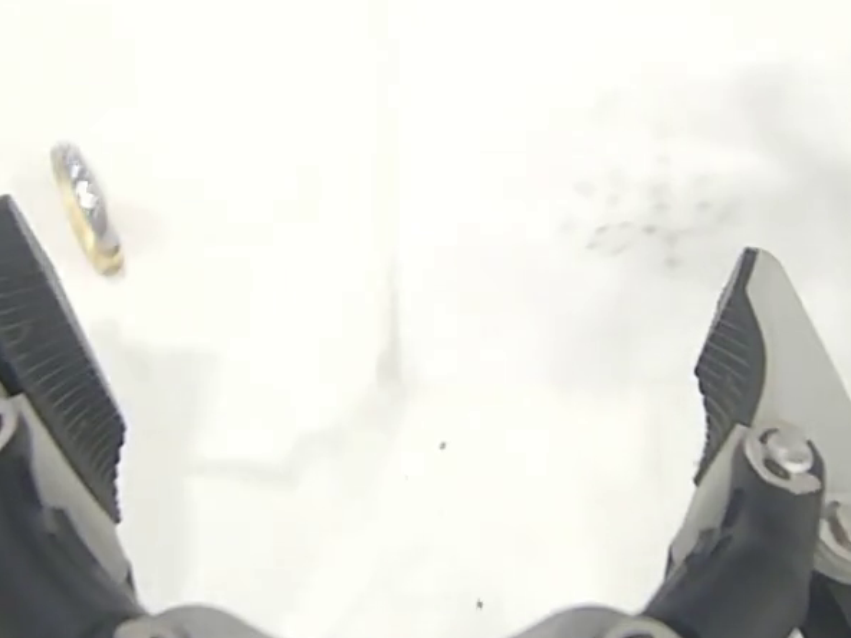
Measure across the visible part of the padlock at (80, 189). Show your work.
Real size ≈ 5.3 cm
Opposite edges: (64, 140), (110, 277)
Size in the image = √((110 − 64)² + (277 − 140)²) = 145 px
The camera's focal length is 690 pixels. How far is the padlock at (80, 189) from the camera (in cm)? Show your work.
Depth = focal length × real size / size in the image = 690 × 5.3 / 145 = 25.2 cm
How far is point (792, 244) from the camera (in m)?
0.406
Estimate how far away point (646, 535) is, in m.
0.339
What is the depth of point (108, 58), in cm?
26.8
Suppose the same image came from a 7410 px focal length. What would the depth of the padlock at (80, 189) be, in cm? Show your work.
Depth = focal length × real size / size in the image = 7410 × 5.3 / 145 = 270.8 cm
